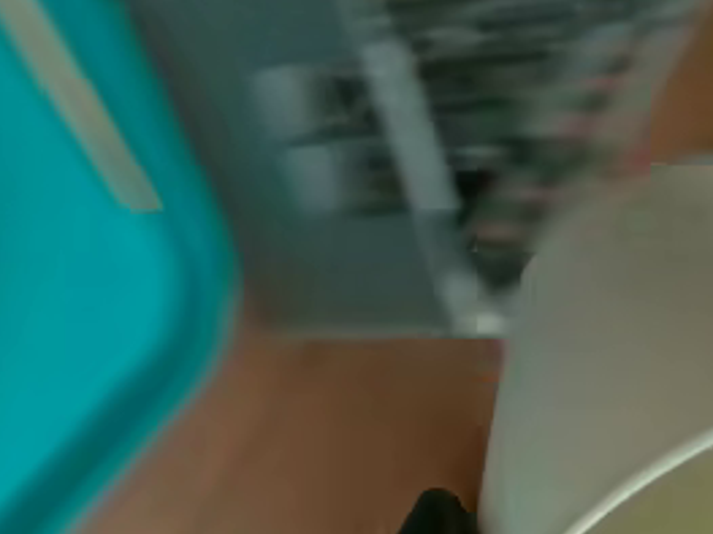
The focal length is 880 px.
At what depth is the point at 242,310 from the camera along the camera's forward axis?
0.386 metres

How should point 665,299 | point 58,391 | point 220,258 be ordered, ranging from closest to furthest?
1. point 665,299
2. point 58,391
3. point 220,258

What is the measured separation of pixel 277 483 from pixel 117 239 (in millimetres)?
141

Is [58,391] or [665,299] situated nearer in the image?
[665,299]

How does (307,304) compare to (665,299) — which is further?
(307,304)

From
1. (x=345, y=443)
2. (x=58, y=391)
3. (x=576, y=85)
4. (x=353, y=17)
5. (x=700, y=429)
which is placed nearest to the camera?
(x=700, y=429)

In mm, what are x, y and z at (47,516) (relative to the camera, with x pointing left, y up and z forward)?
(97, -79, 300)

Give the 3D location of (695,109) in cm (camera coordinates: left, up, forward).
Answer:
(-36.2, 16.8, 89.7)

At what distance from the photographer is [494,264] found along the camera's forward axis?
0.384 meters

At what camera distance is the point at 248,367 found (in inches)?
15.33

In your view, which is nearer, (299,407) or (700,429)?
(700,429)

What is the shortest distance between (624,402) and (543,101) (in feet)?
1.496

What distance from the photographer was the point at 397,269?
34.4 cm

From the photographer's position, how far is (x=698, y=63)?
86.3 centimetres

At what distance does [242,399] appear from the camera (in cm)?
38.7

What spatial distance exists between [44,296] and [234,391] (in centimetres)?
10.2

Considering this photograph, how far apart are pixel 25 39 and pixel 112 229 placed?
71mm

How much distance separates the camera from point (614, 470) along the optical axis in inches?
2.84

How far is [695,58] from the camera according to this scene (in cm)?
86.1

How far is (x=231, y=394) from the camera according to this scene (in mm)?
383

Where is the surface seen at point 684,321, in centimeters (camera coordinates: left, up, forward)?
(-3.2, -0.5, 8.4)

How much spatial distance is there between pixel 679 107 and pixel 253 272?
0.659 metres

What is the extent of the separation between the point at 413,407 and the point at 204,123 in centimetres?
22.2
